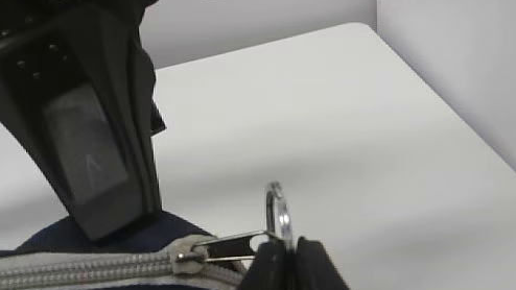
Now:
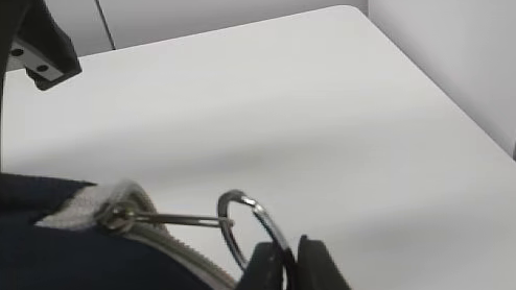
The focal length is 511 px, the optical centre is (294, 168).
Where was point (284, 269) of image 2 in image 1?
on the gripper
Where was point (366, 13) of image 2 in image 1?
[375, 29]
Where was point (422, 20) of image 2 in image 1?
[431, 41]
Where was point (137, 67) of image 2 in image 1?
[165, 90]
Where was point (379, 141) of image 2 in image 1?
[397, 158]
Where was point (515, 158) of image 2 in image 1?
out of view
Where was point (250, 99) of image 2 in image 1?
[274, 120]
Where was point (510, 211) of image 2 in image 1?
out of view
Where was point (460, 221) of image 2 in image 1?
[474, 233]
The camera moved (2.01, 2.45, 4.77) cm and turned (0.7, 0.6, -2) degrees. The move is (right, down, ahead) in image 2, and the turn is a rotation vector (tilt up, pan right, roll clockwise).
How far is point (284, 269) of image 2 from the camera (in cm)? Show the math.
Match in image 1: it moves with the camera, so can't triangulate
Depth ≈ 10.3 cm
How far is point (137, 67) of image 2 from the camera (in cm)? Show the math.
Match in image 1: (165, 90)
Lens distortion: small
Corrected for the turn = (165, 90) rotated by (-0.7, -0.6, 2) degrees = (162, 92)
Parallax in x = 162 - 137 = 25 px
Pixels from centre = 162 - 294 = -132 px
Depth = (focal length × move right - pixels from centre × move ahead) / parallax = (511 × 2.01 - (-132) × 4.77) / 25 = (1027.11 - (-629.64)) / 25 = 1656.75 / 25 = 66.3 cm
